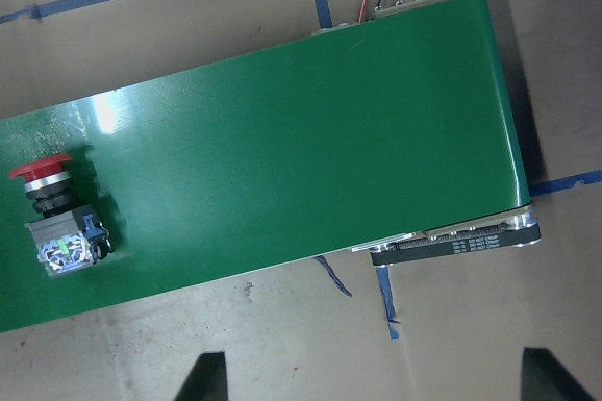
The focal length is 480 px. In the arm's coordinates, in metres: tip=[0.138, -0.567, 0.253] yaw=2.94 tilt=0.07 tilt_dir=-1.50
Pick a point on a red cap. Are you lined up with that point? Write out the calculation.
Red cap: pixel (47, 166)
Spot straight below the gripper: (356, 241)
Gap right in the image ≈ -0.212 m
Gap up in the image ≈ 0.070 m
Image right, in the arm's axes = (cos(yaw), sin(yaw)) = (cos(2.94), sin(2.94)) = (-0.980, 0.200)
Image up, in the arm's axes = (-sin(yaw), cos(yaw)) = (-0.200, -0.980)
Move = gap right × image right + gap up × image up = -0.212 × (-0.980, 0.200) + 0.070 × (-0.200, -0.980) = (0.194, -0.111) m
Target = tip + move = (0.138, -0.567) + (0.194, -0.111) = (0.332, -0.678) m
Distance to move = √(0.194² + (-0.111)²) = 0.224 m
Lined up (within 0.02 m)? 0.224 ≥ 0.02, so no
